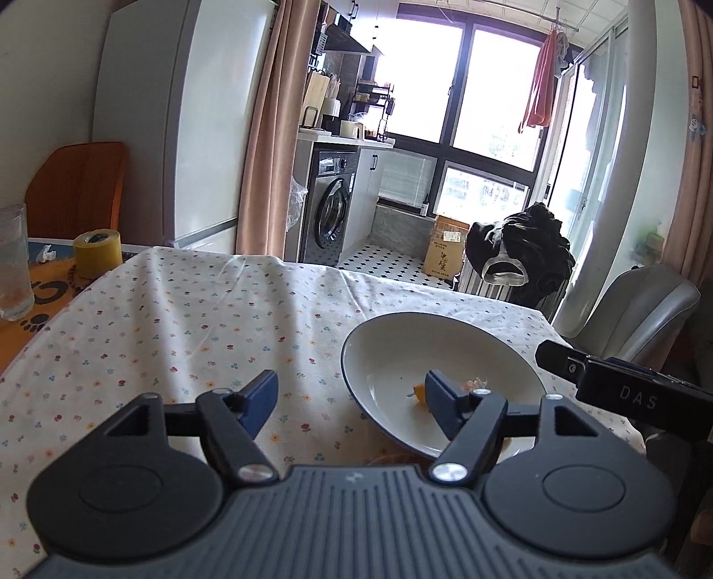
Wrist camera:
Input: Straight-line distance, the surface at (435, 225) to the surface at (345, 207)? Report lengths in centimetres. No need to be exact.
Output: Approx. 78 centimetres.
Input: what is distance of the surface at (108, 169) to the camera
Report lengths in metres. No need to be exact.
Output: Approx. 0.77 metres.
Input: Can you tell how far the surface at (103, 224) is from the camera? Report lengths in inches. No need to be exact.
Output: Approx. 30 inches.
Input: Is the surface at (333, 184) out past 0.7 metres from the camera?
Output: Yep.
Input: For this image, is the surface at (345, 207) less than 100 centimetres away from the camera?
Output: Nope.
